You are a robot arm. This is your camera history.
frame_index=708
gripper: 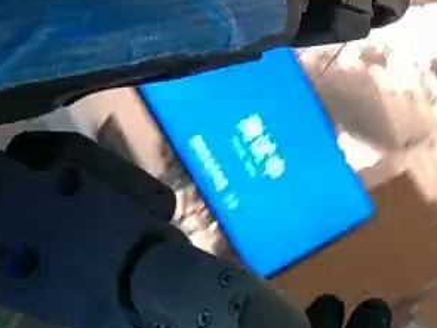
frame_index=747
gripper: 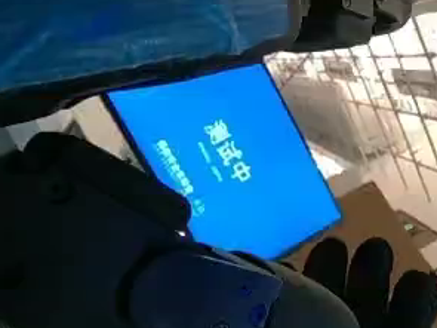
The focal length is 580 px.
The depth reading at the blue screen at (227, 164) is 4.2 feet.
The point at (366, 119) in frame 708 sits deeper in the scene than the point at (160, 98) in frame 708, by 14.0 feet.
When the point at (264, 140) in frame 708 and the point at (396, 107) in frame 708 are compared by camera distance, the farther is the point at (396, 107) in frame 708.
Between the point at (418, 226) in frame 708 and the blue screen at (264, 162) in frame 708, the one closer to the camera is the blue screen at (264, 162) in frame 708.
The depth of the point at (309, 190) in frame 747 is 4.4 feet.
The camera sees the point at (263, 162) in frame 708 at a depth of 4.2 feet.
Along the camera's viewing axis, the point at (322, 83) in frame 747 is 18.8 feet out.
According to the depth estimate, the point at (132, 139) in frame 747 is 4.1 feet from the camera.
